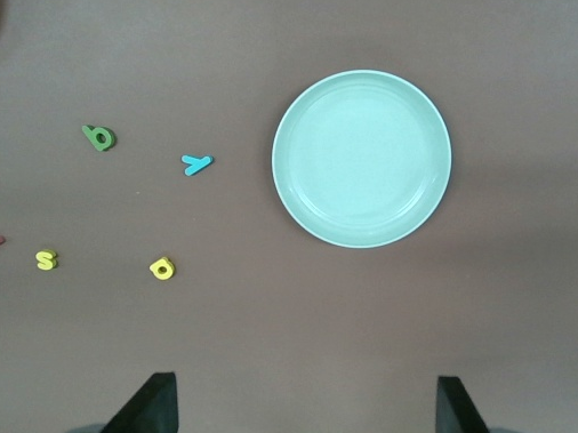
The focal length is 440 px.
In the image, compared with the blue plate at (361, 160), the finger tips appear lower.
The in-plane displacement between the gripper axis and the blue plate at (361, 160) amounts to 4 centimetres to the right and 9 centimetres up.
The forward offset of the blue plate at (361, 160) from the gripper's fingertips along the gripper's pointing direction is 36 centimetres.
